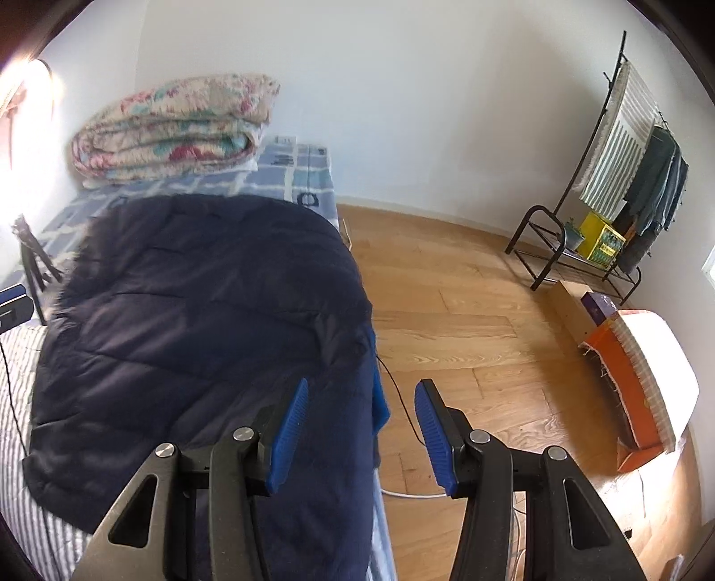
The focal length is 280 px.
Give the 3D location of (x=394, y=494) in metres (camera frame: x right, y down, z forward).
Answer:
(0.090, 0.407, 0.522)

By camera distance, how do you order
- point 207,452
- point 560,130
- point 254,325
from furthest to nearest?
1. point 560,130
2. point 254,325
3. point 207,452

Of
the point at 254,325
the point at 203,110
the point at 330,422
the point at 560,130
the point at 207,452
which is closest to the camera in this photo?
the point at 207,452

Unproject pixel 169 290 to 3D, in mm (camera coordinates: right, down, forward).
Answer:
(-143, -15, 186)

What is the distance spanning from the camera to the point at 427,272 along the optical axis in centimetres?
109.6

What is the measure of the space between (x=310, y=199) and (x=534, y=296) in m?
1.132

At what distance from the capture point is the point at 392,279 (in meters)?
1.015

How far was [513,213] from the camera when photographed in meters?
1.482

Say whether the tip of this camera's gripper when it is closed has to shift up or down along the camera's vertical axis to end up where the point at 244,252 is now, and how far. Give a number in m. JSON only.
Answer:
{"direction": "up", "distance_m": 0.086}

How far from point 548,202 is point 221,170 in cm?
181.8

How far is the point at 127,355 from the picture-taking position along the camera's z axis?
0.482ft

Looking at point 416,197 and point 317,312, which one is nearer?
point 317,312

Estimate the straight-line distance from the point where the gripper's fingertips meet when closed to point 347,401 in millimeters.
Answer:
50

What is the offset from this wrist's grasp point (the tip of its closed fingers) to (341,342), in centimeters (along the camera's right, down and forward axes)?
(-1.0, -1.3, 7.3)

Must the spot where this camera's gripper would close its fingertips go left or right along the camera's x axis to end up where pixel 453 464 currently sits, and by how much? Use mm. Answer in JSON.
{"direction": "right", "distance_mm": 26}

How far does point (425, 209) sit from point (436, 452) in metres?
1.543

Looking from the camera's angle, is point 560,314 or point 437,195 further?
point 437,195

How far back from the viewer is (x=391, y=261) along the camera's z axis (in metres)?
1.093

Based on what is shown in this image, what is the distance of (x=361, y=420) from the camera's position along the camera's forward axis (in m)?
0.171

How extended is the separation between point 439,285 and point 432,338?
10.89 inches

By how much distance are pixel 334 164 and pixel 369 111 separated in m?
0.312

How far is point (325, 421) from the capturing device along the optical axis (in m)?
0.160

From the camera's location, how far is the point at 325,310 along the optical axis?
218mm

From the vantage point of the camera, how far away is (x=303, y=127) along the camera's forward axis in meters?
1.053

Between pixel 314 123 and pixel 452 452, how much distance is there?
1320 millimetres

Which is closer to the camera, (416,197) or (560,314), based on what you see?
(560,314)

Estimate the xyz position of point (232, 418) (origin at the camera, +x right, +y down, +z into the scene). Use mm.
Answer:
(-71, 64, 147)
